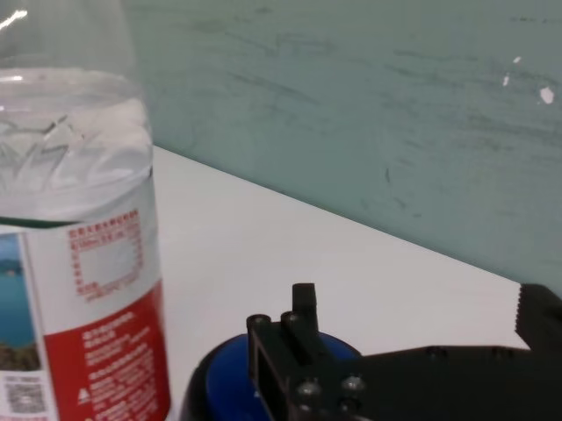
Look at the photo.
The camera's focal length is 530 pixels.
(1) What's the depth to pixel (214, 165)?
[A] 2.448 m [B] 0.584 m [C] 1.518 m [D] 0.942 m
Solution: B
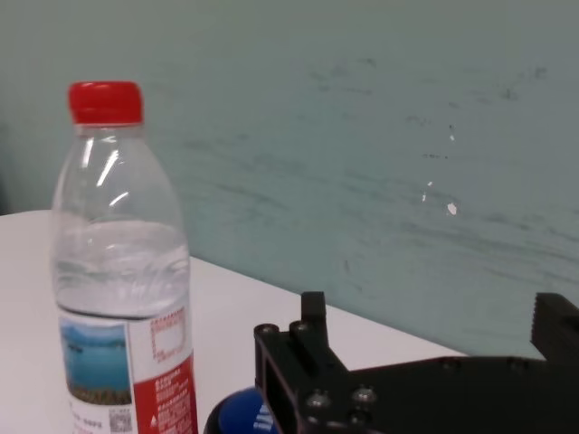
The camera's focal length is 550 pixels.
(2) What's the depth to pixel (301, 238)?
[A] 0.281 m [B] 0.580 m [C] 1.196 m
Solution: B
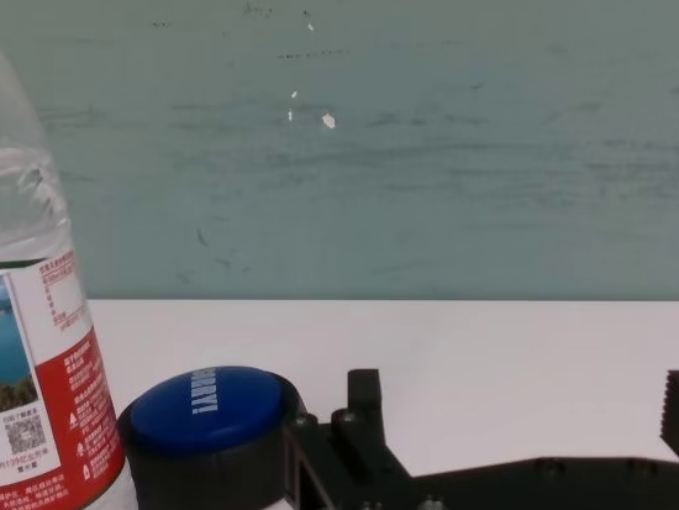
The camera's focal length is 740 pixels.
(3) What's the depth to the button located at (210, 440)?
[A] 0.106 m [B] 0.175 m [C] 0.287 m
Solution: C
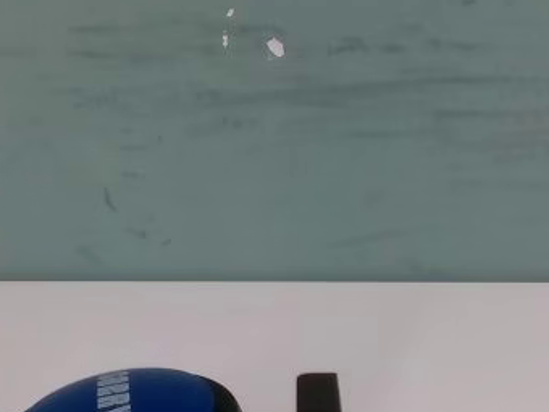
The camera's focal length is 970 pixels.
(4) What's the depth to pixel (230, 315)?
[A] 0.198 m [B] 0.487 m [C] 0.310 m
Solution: B
